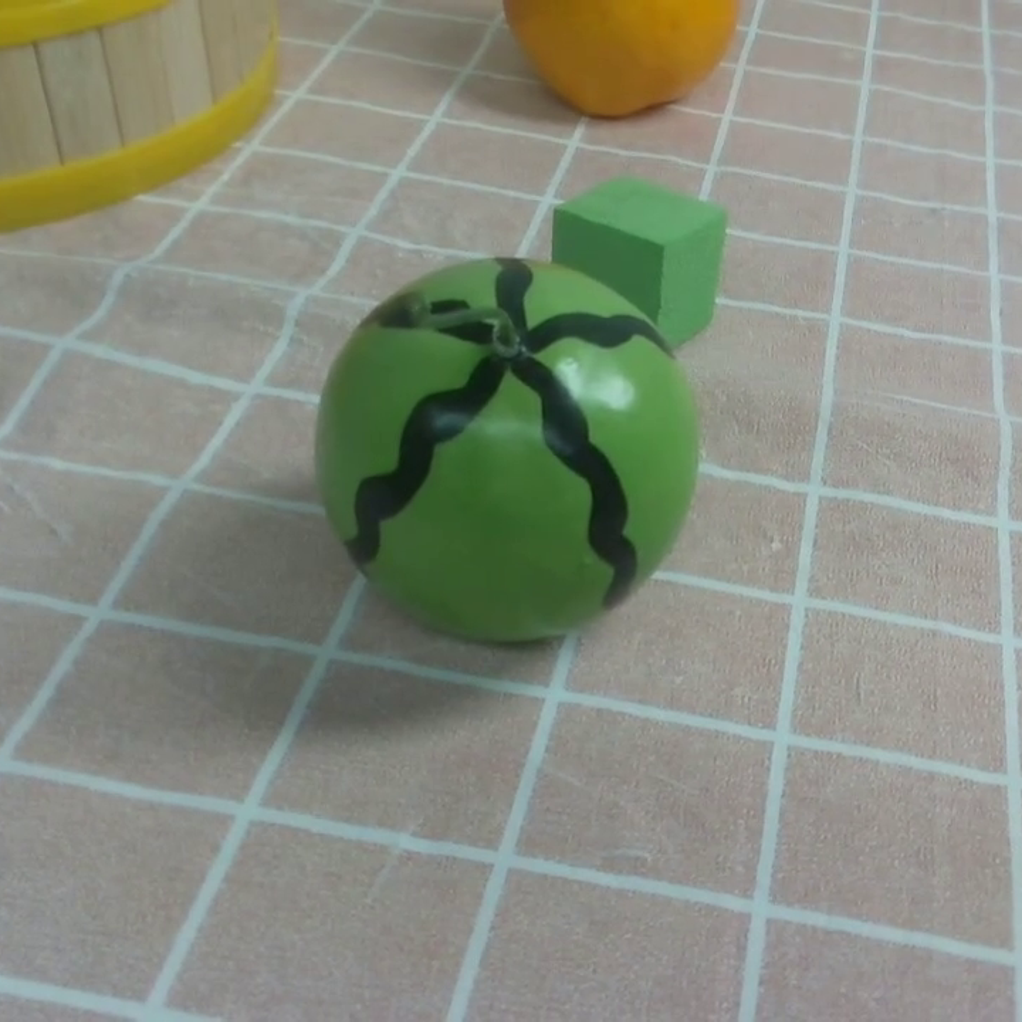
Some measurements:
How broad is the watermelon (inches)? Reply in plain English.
Edge to edge, the watermelon spans 2.8 inches.
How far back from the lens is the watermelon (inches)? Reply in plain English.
From where the picture was taken, the watermelon is about 8.9 inches away.
